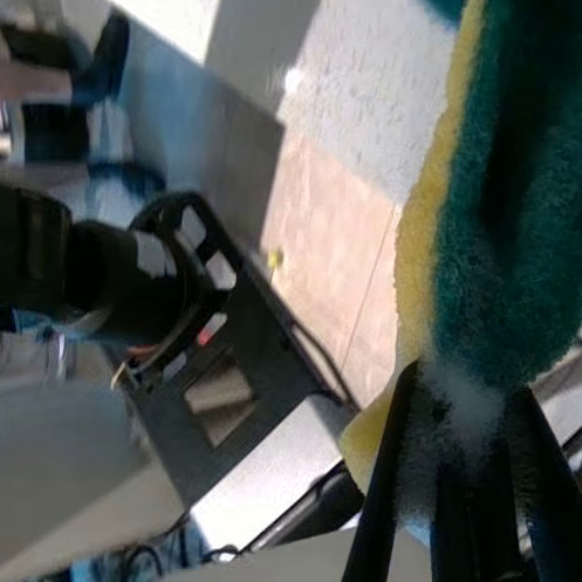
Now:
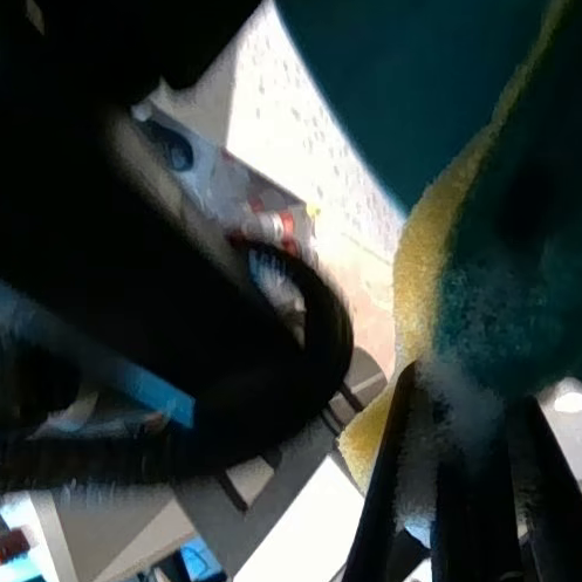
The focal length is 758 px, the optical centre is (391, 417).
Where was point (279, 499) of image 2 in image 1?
[247, 438]
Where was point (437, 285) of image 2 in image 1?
moved
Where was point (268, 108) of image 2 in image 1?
[330, 88]
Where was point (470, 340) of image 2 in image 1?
moved
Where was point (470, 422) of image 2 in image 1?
moved
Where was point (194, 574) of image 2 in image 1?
out of view
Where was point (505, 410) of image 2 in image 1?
on the gripper
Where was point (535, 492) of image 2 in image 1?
on the gripper
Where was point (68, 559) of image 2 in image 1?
out of view
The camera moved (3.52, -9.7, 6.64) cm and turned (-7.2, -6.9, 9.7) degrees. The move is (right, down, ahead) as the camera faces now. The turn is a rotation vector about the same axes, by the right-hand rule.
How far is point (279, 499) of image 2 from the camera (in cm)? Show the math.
Same point in image 1: (247, 438)
Lens distortion: small
With the camera's turn undone = (247, 438) rotated by (7.2, 6.9, -9.7) degrees = (337, 359)
Parallax in y = 359 - 499 = -140 px
Pixels from centre = 359 - 417 = -58 px
Depth = (focal length · move down - pixels from centre · move ahead) / parallax = (758 · (-9.7) - (-58) · 6.64) / (-140) = (-7352.6 - (-385.12)) / (-140) = -6967.48 / (-140) = 49.8 cm
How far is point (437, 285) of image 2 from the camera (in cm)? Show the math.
Same point in image 1: it moved, so can't triangulate
Depth ≈ 10.2 cm
